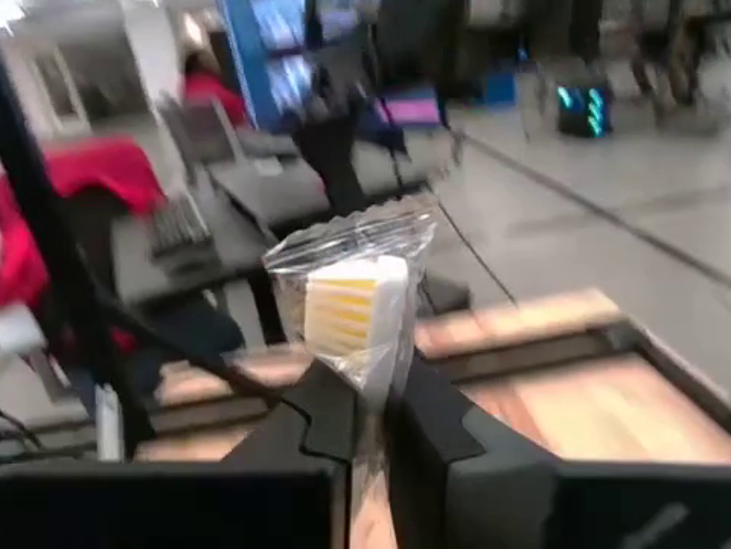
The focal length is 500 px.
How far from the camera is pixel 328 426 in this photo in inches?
2.65

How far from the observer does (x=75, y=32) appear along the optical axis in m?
4.128

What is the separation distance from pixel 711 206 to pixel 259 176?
305.6 centimetres

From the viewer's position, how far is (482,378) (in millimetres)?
729

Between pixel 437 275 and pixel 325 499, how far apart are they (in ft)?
9.615

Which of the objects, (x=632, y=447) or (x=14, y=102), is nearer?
(x=14, y=102)

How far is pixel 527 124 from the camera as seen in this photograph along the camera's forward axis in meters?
5.566

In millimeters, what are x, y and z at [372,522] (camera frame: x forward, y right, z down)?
(539, 6, 270)

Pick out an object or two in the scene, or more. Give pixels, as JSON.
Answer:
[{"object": "clear-wrapped toothbrush", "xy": [355, 298]}]

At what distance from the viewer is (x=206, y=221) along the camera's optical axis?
1.238 metres

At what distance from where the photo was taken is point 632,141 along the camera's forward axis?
182.20 inches

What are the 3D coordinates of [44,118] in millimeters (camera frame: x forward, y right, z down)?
(4241, -2942, -1436)

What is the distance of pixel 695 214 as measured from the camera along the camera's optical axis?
3.176 metres

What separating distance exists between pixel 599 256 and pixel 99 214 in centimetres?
255.5

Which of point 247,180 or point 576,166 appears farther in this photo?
point 576,166

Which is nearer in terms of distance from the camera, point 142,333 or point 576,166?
point 142,333

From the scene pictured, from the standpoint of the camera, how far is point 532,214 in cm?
353.2

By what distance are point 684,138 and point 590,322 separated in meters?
4.567
